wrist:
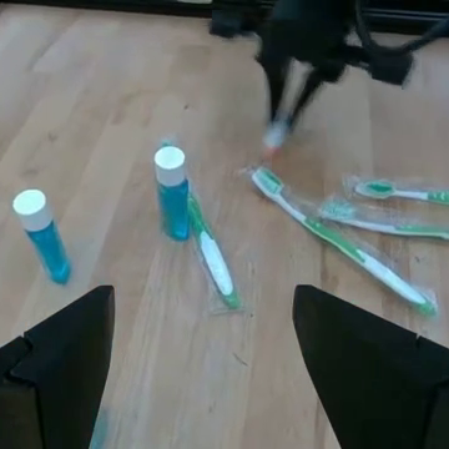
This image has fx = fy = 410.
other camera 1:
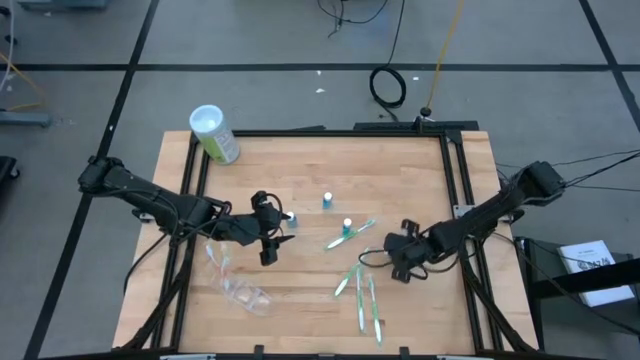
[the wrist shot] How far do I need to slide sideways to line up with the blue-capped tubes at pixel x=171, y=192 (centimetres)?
left 0.6 centimetres
